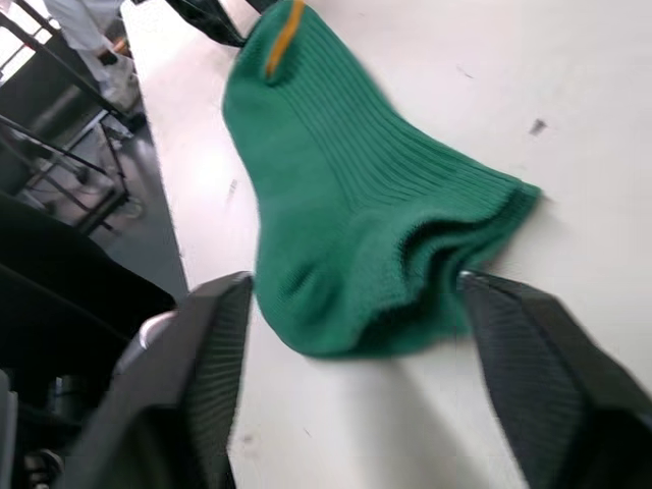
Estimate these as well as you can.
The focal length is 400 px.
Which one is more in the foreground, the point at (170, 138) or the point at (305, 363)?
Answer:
The point at (305, 363)
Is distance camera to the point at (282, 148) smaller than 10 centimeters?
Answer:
No
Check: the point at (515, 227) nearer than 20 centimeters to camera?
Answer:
Yes
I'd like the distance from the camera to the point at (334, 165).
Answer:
Approximately 19.2 centimeters
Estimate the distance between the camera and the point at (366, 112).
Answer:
Approximately 19.5 centimeters
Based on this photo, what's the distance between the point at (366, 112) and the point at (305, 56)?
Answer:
Approximately 6.7 centimeters
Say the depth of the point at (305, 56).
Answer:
Approximately 23.3 centimeters
